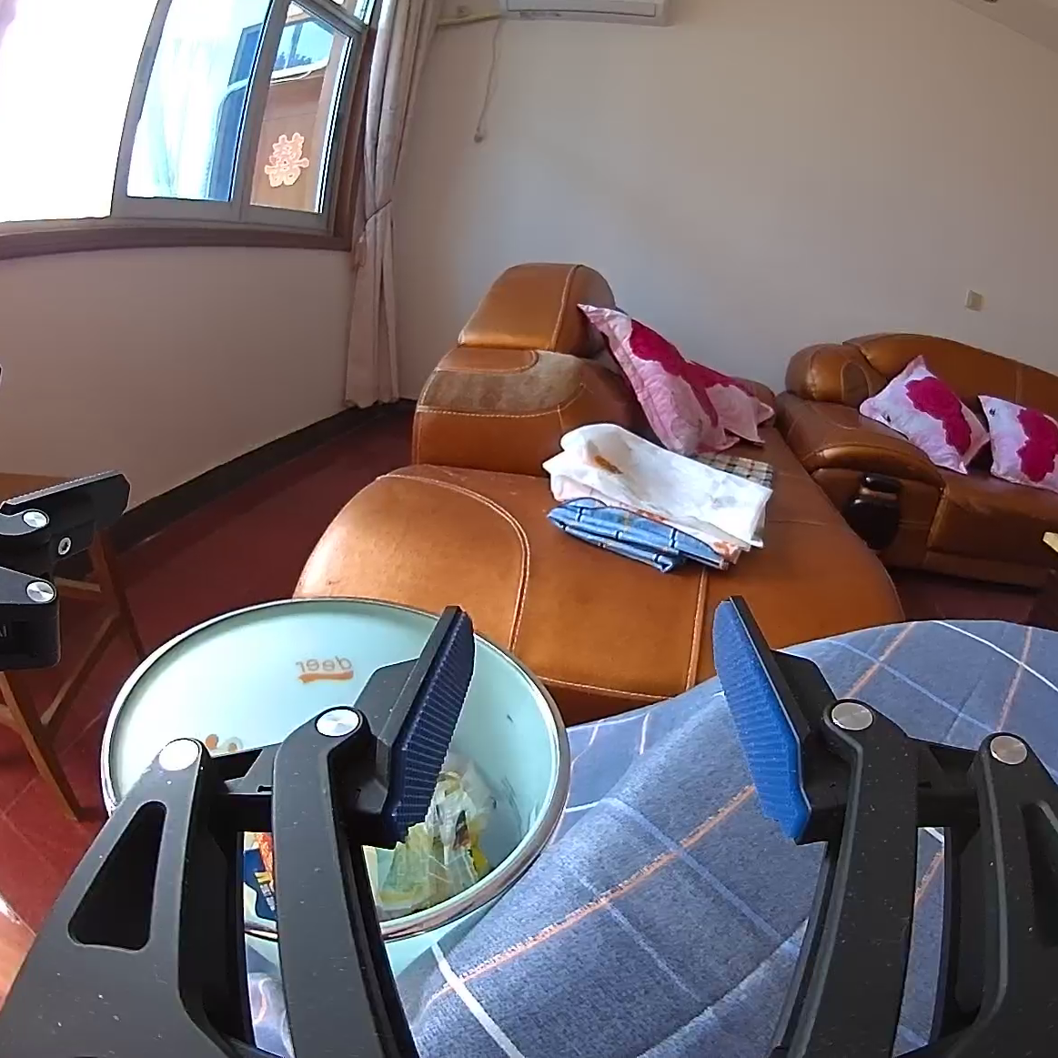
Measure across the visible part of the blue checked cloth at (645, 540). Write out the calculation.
Real size: about 26.4 cm
Edge pixels: (557, 506), (708, 565)
Size in the image = sqrt((708 - 557)^2 + (565 - 506)^2) = 162 px
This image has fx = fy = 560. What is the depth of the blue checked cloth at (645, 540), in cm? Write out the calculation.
Distance from the camera = focal length * real size / size in the image = 560 * 26.4 / 162 = 91.3 cm
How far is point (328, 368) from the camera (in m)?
2.298
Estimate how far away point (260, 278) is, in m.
1.706
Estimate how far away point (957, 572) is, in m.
1.668
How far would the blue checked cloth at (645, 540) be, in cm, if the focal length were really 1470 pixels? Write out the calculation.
Distance from the camera = focal length * real size / size in the image = 1470 * 26.4 / 162 = 239.6 cm
